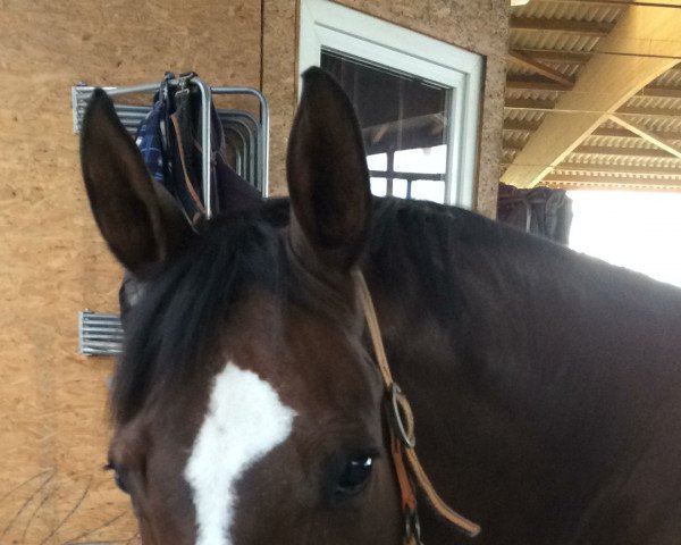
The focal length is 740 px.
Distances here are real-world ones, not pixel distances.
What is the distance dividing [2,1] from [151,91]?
1.75 ft

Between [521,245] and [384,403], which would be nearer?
[384,403]

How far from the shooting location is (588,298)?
1101 mm

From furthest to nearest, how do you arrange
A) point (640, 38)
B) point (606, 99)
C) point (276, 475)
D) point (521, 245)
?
point (606, 99) > point (640, 38) > point (521, 245) > point (276, 475)

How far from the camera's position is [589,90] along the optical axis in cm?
739

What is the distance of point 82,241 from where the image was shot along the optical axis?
2.33 metres

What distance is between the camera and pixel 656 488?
1041mm

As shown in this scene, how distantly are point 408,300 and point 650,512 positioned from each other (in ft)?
1.53

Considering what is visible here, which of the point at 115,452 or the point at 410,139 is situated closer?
the point at 115,452

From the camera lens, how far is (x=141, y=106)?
2.27m

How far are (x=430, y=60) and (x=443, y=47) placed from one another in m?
0.08

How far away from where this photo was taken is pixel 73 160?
2324mm

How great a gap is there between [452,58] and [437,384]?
2165mm

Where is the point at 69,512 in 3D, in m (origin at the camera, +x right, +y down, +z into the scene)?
(-0.85, 0.76, 2.32)

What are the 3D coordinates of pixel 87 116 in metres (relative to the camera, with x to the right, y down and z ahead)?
(-0.31, -0.19, 0.90)

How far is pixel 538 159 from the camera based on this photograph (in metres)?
9.84

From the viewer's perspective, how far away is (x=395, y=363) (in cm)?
93

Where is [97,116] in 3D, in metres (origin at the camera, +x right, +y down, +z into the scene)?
(-0.30, -0.19, 0.90)

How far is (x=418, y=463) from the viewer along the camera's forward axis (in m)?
0.92

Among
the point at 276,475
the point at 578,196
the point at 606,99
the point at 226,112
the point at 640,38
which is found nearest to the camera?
the point at 276,475

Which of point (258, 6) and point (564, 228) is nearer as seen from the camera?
point (258, 6)

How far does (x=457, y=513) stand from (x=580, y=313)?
34cm

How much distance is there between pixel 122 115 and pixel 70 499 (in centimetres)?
121
